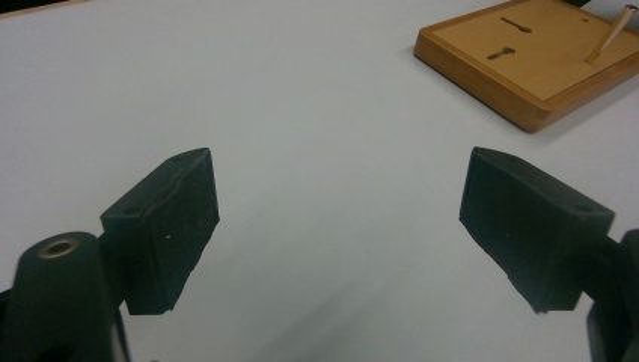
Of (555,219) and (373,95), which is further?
(373,95)

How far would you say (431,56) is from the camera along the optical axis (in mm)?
267

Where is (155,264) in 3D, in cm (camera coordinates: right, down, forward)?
(-3.5, 1.8, 6.9)

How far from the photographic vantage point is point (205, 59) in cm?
26.8

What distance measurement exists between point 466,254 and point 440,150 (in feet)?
0.244

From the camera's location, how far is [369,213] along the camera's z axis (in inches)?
6.97

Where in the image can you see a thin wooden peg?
(612, 29)

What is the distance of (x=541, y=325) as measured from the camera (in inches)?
5.60

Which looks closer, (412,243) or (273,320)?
(273,320)

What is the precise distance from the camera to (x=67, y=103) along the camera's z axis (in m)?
0.224

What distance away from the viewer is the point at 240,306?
0.463 ft

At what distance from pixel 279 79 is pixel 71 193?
0.156 metres

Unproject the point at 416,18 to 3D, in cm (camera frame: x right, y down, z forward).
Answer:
(10.0, -16.7, 33.6)

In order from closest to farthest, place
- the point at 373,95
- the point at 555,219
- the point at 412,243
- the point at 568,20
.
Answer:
the point at 555,219, the point at 412,243, the point at 373,95, the point at 568,20

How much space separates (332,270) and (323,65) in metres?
0.179

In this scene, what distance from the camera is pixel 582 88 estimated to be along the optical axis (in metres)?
0.228

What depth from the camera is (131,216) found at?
0.214 feet

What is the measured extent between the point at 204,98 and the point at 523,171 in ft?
0.696
